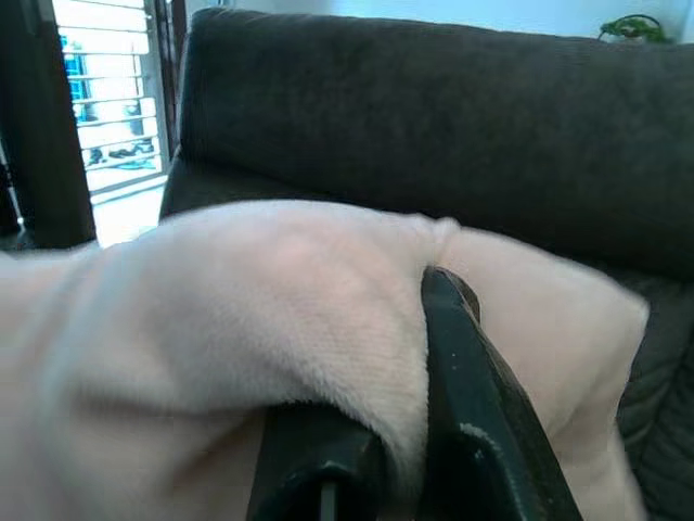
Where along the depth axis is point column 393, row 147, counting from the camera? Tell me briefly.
Close to 47.3 centimeters.

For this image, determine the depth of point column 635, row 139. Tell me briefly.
Approximately 40.1 centimeters.

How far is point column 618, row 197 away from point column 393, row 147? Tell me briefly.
approx 22.5 centimeters

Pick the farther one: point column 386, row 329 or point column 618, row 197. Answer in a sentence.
Point column 618, row 197, it's more distant.

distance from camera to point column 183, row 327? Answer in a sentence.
The depth is 6.0 centimeters.

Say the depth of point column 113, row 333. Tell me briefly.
Depth: 6.6 centimeters.

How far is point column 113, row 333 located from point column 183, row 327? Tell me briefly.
Just about 1.4 centimeters.

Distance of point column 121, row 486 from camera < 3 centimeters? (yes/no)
no

